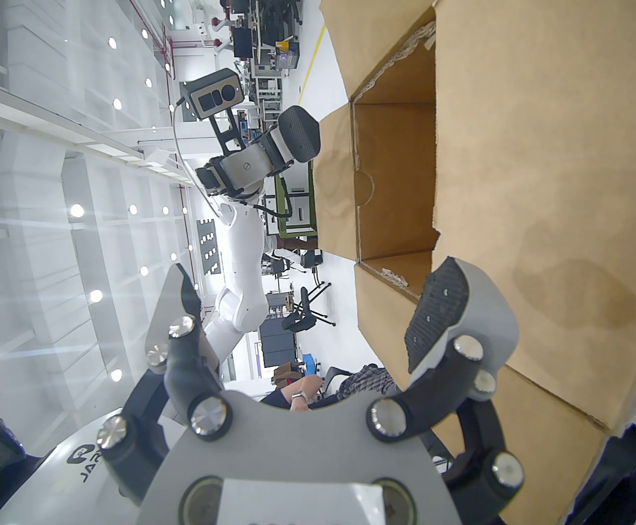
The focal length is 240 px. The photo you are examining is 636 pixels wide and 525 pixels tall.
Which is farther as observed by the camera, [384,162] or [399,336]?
[384,162]

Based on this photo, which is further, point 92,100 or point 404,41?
point 92,100

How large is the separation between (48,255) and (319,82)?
453.9cm

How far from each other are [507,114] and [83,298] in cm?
553.6

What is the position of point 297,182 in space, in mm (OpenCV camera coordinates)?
(-105, -615, 2014)

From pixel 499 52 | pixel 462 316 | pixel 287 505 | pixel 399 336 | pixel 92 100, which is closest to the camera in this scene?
pixel 287 505

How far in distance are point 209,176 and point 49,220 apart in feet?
16.084

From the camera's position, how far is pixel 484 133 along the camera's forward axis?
4.89 inches

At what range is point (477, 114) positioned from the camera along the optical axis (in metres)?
0.126

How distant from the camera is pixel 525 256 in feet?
0.380

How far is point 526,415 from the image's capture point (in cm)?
12.4

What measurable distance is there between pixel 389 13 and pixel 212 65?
6830mm

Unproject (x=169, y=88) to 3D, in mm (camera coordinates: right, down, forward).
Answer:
(-3312, -3944, 5410)

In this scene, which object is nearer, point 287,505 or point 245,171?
point 287,505

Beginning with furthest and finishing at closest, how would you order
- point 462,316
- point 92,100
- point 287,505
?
point 92,100
point 462,316
point 287,505

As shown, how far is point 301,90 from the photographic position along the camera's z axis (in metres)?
3.506

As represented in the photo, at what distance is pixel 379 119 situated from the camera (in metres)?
0.359

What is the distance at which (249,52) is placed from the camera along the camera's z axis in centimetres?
349.9

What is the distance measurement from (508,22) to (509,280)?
0.431ft

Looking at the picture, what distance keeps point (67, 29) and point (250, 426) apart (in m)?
5.441

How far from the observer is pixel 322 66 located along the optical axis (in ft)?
8.528

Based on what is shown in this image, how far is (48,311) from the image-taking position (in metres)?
3.327

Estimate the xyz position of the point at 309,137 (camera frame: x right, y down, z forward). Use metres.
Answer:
(0.000, -0.131, 0.263)
